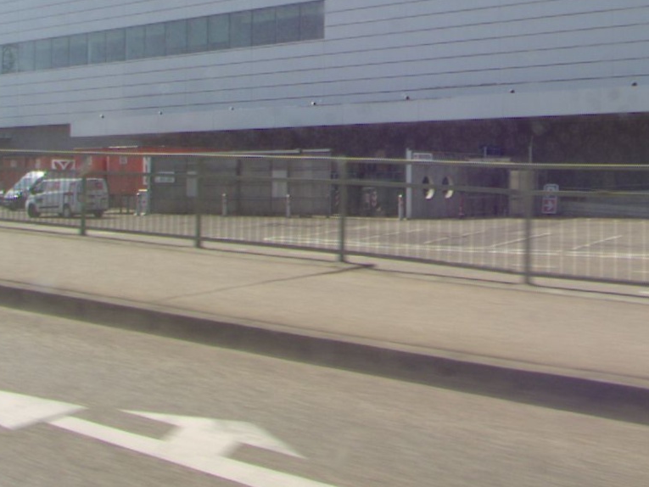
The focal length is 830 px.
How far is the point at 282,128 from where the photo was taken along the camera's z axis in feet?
163

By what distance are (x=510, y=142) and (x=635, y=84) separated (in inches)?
318

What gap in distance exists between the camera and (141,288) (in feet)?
28.3

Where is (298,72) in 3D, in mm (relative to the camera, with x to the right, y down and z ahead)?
(-1646, -10759, 54683)

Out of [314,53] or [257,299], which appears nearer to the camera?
[257,299]

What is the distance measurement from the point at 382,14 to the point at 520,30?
31.4 ft

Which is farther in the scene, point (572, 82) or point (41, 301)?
point (572, 82)

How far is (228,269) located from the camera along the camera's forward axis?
31.9ft

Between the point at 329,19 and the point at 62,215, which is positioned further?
the point at 329,19

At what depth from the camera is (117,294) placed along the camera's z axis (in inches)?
326

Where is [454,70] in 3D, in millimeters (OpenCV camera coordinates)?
(7508, -9588, 47143)

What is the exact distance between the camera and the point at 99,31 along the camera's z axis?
67171 mm

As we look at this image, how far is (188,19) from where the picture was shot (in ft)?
200

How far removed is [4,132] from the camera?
253 ft

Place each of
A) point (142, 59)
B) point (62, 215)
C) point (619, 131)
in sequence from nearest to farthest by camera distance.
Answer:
point (62, 215), point (619, 131), point (142, 59)

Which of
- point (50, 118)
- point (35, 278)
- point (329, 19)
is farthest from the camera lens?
point (50, 118)

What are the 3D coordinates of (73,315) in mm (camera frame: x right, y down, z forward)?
(-2257, 609, 8286)

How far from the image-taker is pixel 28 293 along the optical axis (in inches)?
344

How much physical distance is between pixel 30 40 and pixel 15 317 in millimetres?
69890

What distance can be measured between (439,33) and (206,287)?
137 ft

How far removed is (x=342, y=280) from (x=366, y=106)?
37.0 meters

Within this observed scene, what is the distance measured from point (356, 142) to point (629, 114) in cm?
2074

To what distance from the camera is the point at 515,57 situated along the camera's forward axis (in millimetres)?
44615
